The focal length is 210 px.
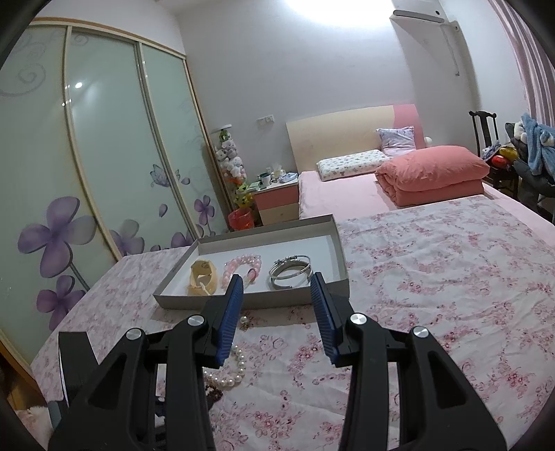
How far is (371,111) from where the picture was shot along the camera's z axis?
5.980 ft

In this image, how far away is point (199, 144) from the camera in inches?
80.43

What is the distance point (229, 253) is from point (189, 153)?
170.6 cm

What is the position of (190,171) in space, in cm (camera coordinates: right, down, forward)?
(-79.5, -49.6, 180.4)

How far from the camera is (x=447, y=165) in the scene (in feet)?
2.886

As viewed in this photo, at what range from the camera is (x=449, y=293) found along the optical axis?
0.199m

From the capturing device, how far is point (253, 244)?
46.5 centimetres

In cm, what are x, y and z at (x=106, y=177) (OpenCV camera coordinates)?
(-98.2, -27.6, 91.7)

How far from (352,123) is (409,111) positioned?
2.284ft

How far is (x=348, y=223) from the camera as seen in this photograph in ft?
1.458

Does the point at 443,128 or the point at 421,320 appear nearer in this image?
the point at 421,320

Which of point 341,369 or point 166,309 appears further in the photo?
point 166,309

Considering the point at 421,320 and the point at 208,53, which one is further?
the point at 208,53

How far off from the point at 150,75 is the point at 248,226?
5.719 ft

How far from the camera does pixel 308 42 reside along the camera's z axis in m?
1.626

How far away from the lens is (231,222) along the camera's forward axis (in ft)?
7.016

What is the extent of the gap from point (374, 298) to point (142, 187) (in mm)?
1470

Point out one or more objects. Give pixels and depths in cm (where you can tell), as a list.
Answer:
- nightstand [278, 201]: 206.7 cm
- cream bangle [203, 278]
- sliding wardrobe [87, 156]
- folded pink quilt [430, 173]: 91.3 cm
- pink bead bracelet [243, 267]
- tray [250, 298]: 27.9 cm
